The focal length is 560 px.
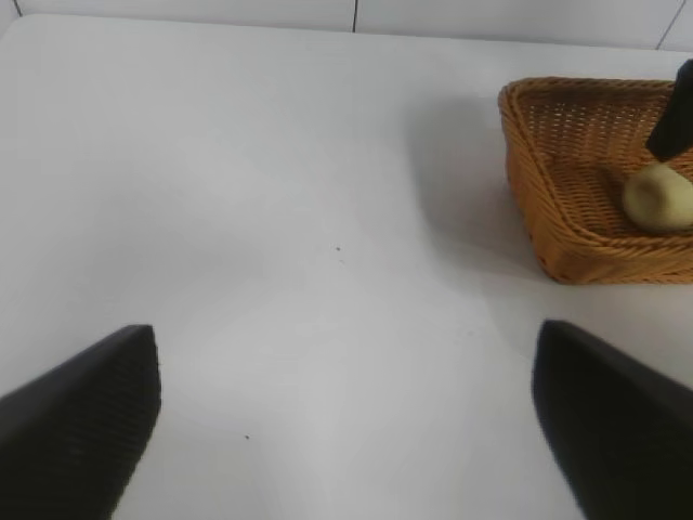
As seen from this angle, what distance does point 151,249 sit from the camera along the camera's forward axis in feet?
1.44

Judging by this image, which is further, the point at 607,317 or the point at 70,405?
the point at 607,317

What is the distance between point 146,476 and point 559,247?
0.31 metres

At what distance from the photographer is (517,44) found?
700mm

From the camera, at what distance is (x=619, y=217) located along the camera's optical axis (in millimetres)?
492

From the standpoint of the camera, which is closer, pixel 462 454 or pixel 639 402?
pixel 639 402

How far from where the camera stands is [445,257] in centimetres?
46.0

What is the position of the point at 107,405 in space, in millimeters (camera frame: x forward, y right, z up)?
(100, -44, -29)

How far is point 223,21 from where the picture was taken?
68.3 centimetres

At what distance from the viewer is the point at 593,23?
0.71 m

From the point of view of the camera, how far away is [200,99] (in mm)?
569

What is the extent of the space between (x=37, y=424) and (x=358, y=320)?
0.34 meters

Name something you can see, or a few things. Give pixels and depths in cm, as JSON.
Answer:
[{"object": "pastry", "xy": [657, 197], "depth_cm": 45.9}, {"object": "basket", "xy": [541, 207], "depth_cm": 41.2}]

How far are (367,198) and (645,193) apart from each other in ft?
0.76

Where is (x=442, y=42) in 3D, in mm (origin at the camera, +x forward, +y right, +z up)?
(685, 109, 247)

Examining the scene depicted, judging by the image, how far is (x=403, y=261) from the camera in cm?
45.3

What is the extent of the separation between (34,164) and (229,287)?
0.728 feet
